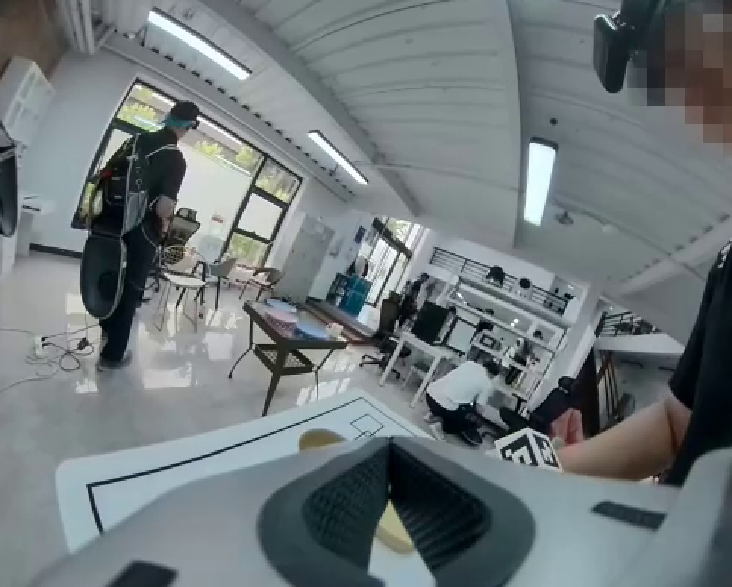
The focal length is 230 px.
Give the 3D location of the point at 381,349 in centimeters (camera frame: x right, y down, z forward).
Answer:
(20.6, 78.0, 311.2)

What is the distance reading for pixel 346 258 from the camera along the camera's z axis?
571.0 cm

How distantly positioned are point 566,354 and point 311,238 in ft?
15.971

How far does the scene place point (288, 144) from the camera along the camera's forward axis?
148.55 inches

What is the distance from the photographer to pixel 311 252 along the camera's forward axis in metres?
4.737

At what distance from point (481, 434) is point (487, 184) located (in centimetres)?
298.1

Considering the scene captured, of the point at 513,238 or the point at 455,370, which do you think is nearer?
the point at 455,370

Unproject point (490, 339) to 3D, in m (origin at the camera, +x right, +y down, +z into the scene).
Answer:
(1.890, 0.662, 3.137)

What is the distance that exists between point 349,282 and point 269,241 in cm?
196.2

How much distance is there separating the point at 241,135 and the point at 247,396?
4.076 metres

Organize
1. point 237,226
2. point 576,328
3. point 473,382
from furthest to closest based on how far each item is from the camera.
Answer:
point 237,226, point 576,328, point 473,382

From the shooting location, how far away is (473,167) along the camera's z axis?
239.2 centimetres

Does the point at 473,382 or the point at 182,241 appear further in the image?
the point at 182,241

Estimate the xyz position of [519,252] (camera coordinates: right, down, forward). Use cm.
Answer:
(248.1, -73.6, 330.4)

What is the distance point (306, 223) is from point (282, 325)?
3.329 m

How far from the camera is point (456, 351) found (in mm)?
2961

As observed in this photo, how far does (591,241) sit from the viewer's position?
216.0 centimetres

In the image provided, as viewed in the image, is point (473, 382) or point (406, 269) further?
point (406, 269)

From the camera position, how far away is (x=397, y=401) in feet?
8.203

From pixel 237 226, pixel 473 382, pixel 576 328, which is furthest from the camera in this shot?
pixel 237 226

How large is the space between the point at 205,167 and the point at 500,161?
4146 millimetres

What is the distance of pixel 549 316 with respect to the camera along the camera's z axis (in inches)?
108.46

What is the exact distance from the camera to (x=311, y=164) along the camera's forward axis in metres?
4.278
